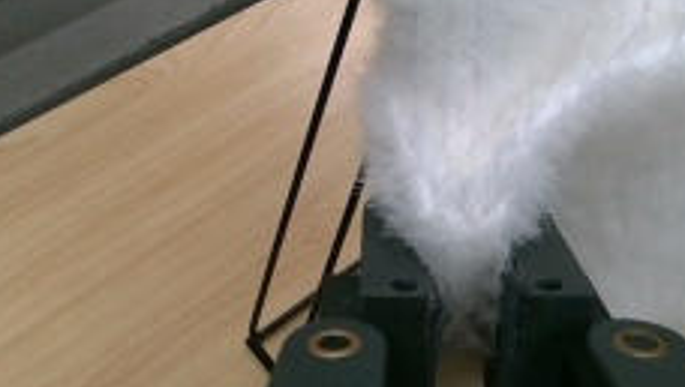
[request] depth of pixel column 629, row 1
a) 8.7 centimetres
b) 14.7 centimetres
[reply] a
[request] depth of pixel column 100, row 214
a) 16.7 centimetres
b) 34.4 centimetres
c) 11.6 centimetres
d) 23.9 centimetres
[reply] b
[request] depth of pixel column 64, row 313
a) 52.0 centimetres
b) 30.7 centimetres
[reply] b
[request] depth of pixel column 37, row 295
a) 11.1 centimetres
b) 31.5 centimetres
c) 18.7 centimetres
[reply] b
[request] depth of pixel column 536, row 268
a) 7.9 centimetres
b) 13.3 centimetres
[reply] a
[request] depth of pixel column 265, row 91
a) 39.5 centimetres
b) 85.0 centimetres
[reply] a
[request] I want to know how far pixel column 470, row 256 is from the camera.
a) 16.2 centimetres
b) 8.5 centimetres
c) 4.5 centimetres
[reply] b
